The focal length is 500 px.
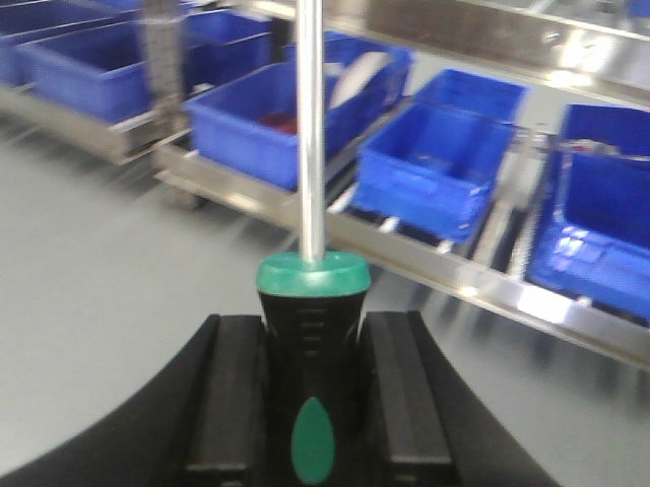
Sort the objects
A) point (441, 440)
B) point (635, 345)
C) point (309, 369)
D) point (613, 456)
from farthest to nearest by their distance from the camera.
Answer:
1. point (613, 456)
2. point (635, 345)
3. point (309, 369)
4. point (441, 440)

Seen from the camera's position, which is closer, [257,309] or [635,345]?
[635,345]

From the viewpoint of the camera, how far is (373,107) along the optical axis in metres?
1.59

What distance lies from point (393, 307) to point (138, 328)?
72.1 centimetres

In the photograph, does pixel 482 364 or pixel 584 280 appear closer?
pixel 584 280

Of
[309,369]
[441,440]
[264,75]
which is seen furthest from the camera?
[264,75]

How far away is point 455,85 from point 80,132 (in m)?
1.21

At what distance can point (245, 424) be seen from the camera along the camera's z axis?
0.287ft

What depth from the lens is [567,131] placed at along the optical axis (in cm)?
146.1

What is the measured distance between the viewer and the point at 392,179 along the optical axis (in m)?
1.20

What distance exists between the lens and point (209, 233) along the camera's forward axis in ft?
5.50

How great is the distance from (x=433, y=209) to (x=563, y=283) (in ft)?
1.03

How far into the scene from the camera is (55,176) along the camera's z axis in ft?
6.05

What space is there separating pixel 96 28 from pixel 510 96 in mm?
1360

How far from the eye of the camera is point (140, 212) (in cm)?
173.3

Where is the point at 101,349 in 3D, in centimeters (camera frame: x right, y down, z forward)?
(-55.9, 34.0, 132.7)

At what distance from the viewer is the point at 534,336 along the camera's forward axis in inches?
56.63

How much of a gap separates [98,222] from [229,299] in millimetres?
561

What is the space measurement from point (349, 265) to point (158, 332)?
1.37m

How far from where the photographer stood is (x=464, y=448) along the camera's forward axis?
76 mm

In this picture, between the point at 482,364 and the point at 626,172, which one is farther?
the point at 482,364

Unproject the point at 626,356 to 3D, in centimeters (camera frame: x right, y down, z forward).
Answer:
(64.2, 28.1, 104.4)

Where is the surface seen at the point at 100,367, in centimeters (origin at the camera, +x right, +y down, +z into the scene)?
(-54.5, 37.6, 128.9)
